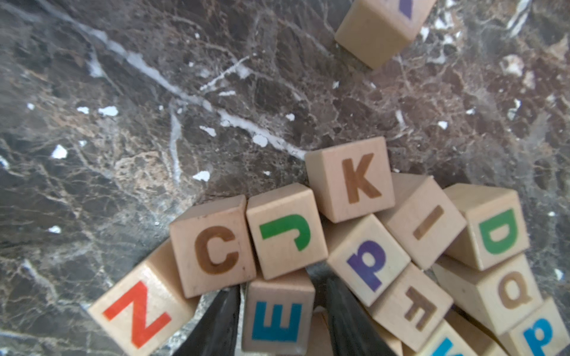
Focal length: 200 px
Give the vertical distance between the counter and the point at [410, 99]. Its height is 0.0 centimeters.
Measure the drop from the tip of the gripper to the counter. The drop is 2.0 centimeters.
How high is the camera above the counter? The camera is at 11.1 centimeters.
